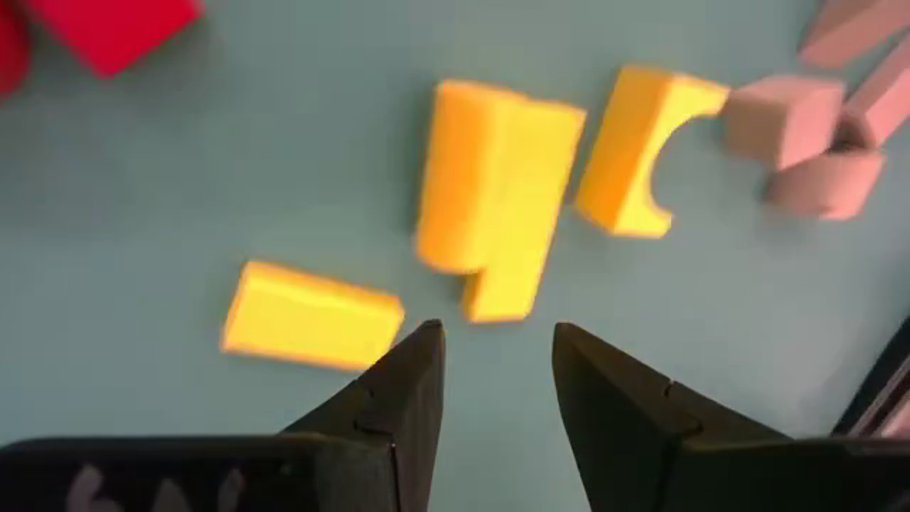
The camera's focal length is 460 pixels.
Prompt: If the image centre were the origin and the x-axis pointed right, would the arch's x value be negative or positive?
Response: Positive.

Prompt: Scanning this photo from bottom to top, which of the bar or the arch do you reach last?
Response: The arch.

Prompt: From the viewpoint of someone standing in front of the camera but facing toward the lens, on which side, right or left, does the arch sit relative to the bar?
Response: Left.

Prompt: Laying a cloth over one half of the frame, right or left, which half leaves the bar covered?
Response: Left.

